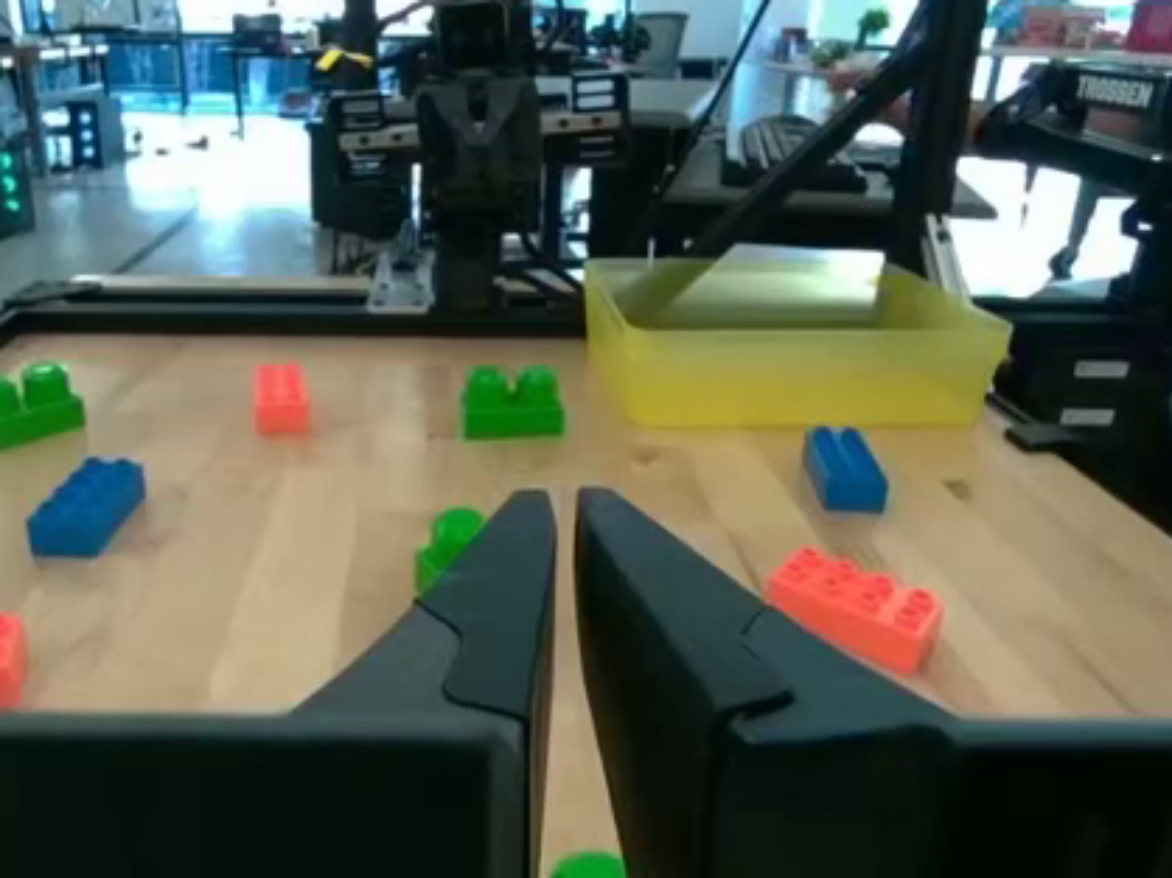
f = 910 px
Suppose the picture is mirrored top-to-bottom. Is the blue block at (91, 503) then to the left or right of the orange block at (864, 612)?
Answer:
left
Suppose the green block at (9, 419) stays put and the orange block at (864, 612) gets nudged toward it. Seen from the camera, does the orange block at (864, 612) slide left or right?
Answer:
left
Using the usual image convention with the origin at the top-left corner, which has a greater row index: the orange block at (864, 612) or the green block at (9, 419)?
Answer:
the orange block
